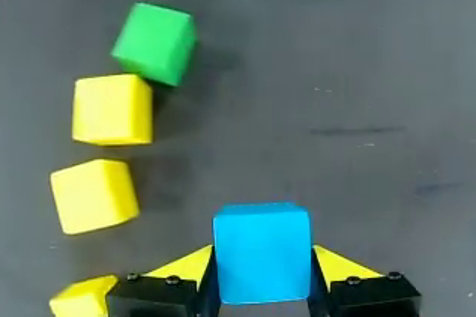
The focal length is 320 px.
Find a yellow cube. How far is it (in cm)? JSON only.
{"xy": [93, 191], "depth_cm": 12.5}
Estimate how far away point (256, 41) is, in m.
0.17
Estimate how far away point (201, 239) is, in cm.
15.7
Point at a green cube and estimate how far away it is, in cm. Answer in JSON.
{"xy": [156, 39], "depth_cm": 13.8}
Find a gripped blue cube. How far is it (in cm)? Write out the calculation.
Location: (260, 239)
Opposite edges: (216, 253), (310, 253)
Apparent span = 310 - 216 = 94 px
Actual span ≈ 2.9 cm
Depth = focal length * actual span / apparent span = 320 * 2.9 / 94 = 9.9 cm
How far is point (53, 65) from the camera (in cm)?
15.8
